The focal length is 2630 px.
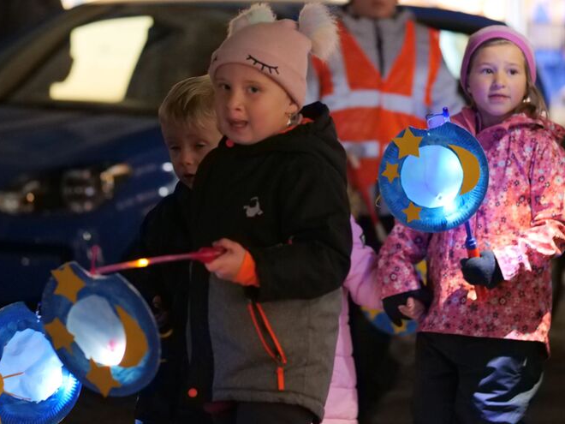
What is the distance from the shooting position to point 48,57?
13.3 metres

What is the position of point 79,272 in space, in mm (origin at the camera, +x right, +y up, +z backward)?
(-489, -146, -6322)

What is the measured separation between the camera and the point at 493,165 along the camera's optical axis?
7.56 meters

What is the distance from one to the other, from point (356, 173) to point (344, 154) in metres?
3.58

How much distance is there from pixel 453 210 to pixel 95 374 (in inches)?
47.4

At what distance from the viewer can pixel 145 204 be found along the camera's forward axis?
11401 millimetres

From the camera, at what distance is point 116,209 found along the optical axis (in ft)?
37.0

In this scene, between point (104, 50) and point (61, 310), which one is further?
point (104, 50)

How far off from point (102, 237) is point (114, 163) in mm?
386

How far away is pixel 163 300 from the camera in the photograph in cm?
730

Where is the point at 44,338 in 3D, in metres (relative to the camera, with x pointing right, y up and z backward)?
(-0.64, -0.34, -7.05)

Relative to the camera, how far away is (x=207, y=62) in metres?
12.3

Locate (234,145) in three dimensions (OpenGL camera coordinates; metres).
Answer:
(-0.12, 0.17, -6.67)

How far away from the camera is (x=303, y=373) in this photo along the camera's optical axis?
6.51m

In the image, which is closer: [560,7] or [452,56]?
[452,56]

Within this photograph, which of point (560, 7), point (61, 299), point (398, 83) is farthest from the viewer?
point (560, 7)

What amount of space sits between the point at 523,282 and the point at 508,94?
55 centimetres

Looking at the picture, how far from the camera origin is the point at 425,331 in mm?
7708

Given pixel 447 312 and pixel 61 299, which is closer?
pixel 61 299

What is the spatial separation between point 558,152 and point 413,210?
2.10 ft

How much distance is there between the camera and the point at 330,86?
10461 mm

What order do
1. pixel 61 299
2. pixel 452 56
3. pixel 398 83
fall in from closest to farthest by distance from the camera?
pixel 61 299, pixel 398 83, pixel 452 56

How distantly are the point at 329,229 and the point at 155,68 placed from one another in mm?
6301
